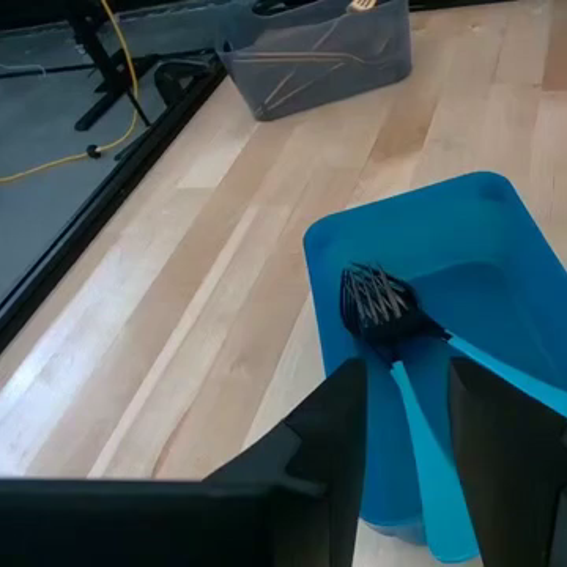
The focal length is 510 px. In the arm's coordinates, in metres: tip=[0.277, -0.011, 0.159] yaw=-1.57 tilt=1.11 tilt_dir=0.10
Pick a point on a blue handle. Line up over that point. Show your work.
Blue handle: pixel (452, 542)
Going straight down, the gripper lands at: (443, 537)
Gap right in the picture ≈ 0.003 m
Gap up in the picture ≈ -0.001 m
Picture right, in the arm's axes = (cos(yaw), sin(yaw)) = (cos(-1.57), sin(-1.57)) = (0.001, -1.000)
Picture up, in the arm's axes = (-sin(yaw), cos(yaw)) = (1.000, 0.001)
Move = gap right · picture right + gap up · picture up = 0.003 · (0.001, -1.000) + (-0.001) · (1.000, 0.001) = (-0.001, -0.003) m
Goal = tip + move = (0.277, -0.011) + (-0.001, -0.003) = (0.276, -0.014) m
Length of the move = √((-0.001)² + (-0.003)²) = 0.003 m
Lined up before the move (within 0.02 m)? 0.003 < 0.02, so yes
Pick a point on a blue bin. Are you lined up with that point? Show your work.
Blue bin: pixel (452, 235)
Going straight down, the gripper lands at: (443, 537)
Gap right in the picture ≈ 0.024 m
Gap up in the picture ≈ 0.193 m
Picture right, in the arm's axes = (cos(yaw), sin(yaw)) = (cos(-1.57), sin(-1.57)) = (0.001, -1.000)
Picture up, in the arm's axes = (-sin(yaw), cos(yaw)) = (1.000, 0.001)
Move = gap right · picture right + gap up · picture up = 0.024 · (0.001, -1.000) + 0.193 · (1.000, 0.001) = (0.193, -0.024) m
Goal = tip + move = (0.277, -0.011) + (0.193, -0.024) = (0.470, -0.035) m
Length of the move = √(0.193² + (-0.024)²) = 0.194 m
Lined up (within 0.02 m)? 0.194 ≥ 0.02, so no
